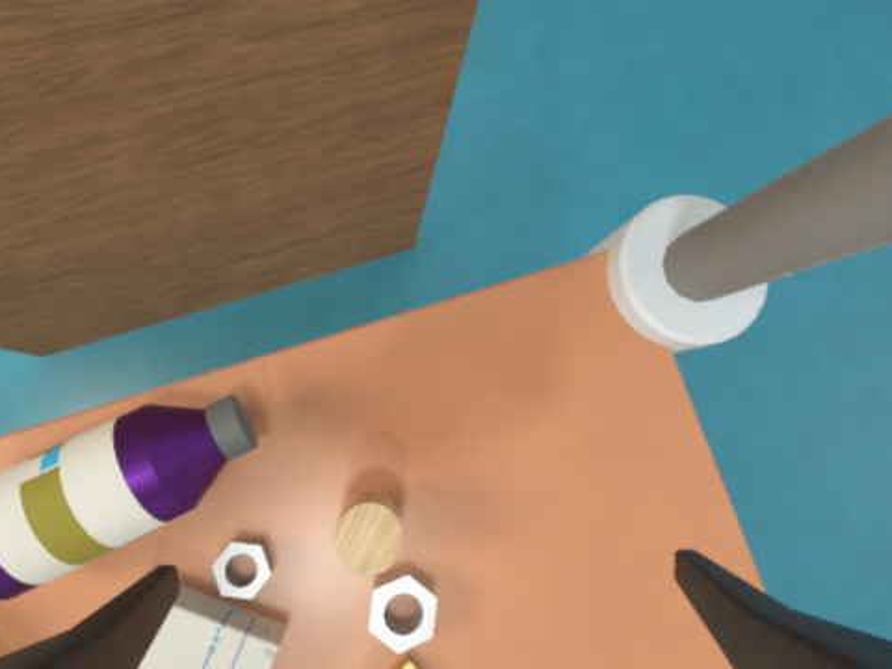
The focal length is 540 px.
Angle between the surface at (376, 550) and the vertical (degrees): 90
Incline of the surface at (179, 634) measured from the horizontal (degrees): 0
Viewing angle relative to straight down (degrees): 12
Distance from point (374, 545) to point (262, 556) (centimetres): 6.6
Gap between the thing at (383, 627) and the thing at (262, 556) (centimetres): 5.3
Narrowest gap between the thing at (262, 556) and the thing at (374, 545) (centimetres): 3.8
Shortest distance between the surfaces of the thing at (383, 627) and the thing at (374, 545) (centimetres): 1.4
